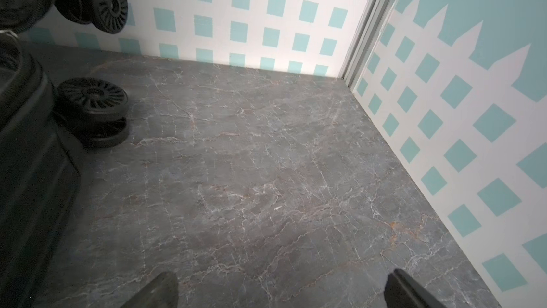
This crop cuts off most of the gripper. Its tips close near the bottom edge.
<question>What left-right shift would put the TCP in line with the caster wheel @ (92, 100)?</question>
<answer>Roughly 17.7 centimeters to the left.</answer>
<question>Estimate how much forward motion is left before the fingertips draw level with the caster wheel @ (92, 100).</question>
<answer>Something like 14.2 centimeters.</answer>
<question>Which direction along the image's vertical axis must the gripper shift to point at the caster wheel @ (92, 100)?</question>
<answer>Direction: up.</answer>
